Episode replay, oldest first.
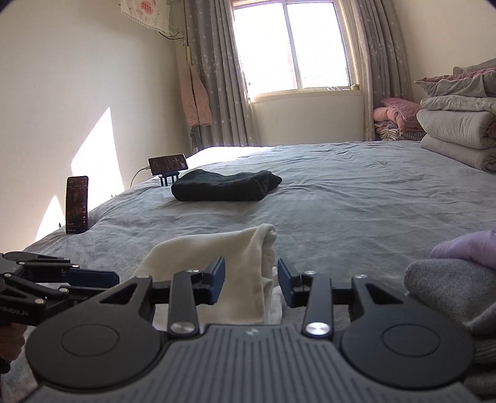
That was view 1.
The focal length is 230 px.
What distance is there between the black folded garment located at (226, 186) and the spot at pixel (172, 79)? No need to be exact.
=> 2.3 m
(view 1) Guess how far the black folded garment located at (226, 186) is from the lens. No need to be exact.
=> 0.6 m
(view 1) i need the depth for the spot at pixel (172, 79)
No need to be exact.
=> 2.3 m
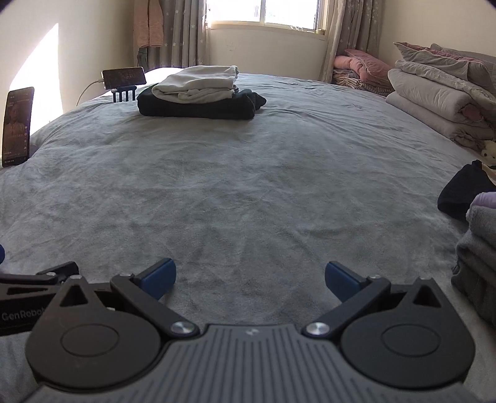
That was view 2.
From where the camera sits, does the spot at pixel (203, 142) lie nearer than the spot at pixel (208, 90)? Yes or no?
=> yes
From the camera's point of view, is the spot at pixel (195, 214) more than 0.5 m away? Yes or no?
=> no
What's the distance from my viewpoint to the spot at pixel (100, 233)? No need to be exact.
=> 0.2 m
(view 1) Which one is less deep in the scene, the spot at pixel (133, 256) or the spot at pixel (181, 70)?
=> the spot at pixel (133, 256)
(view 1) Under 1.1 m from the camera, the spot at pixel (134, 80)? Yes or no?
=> no
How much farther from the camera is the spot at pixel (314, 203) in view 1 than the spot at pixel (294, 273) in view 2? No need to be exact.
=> 0.3 m
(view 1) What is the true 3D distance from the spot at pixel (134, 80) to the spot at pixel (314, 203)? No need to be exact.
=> 2.0 m
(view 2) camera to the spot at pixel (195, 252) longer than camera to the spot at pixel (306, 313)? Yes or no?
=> yes
